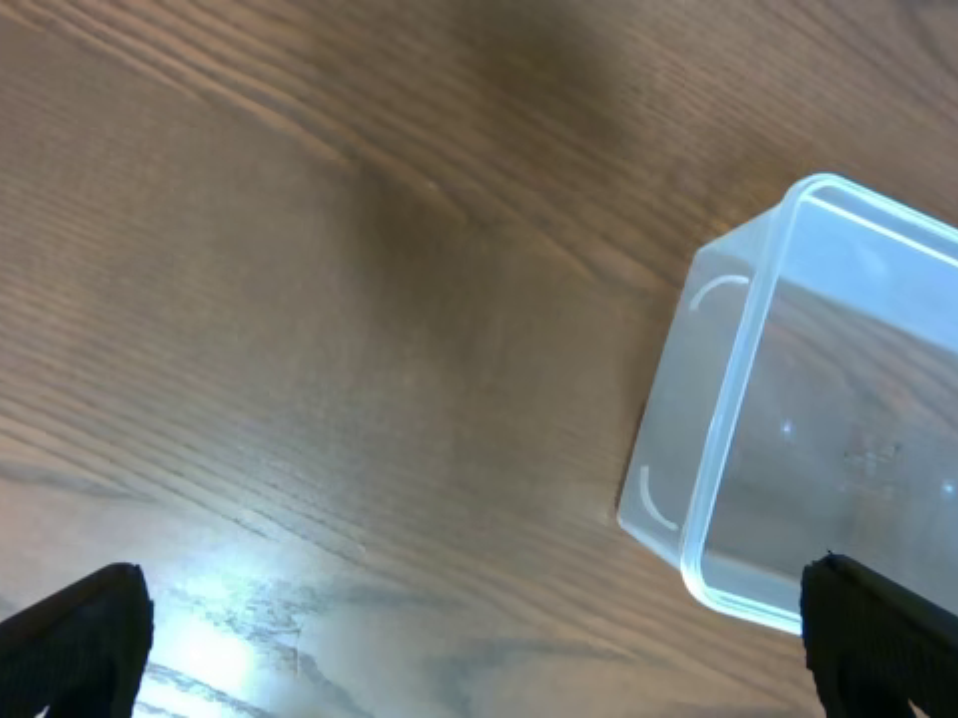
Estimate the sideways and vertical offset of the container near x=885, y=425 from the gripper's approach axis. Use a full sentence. To line the gripper up with the container near x=885, y=425 in its own frame, it should move 231 mm right and 133 mm down.
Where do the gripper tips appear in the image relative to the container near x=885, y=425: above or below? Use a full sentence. The gripper tips appear below the container near x=885, y=425 in the image.
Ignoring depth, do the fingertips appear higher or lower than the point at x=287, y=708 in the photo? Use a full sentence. The fingertips are higher in the photo.
